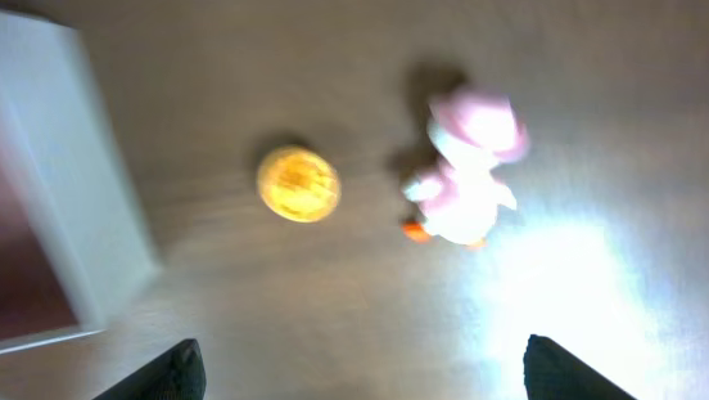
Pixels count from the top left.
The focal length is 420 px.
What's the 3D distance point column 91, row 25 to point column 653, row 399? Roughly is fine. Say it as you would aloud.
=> Fifty-eight centimetres
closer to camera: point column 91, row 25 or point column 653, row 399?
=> Point column 91, row 25
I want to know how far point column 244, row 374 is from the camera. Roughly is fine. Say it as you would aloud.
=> Thirty-seven centimetres
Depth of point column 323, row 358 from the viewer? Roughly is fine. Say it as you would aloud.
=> Thirty-seven centimetres
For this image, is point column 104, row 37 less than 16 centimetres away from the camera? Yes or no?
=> No
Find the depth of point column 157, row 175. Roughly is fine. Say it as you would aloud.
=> Thirty-three centimetres
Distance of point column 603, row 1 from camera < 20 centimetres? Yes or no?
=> No
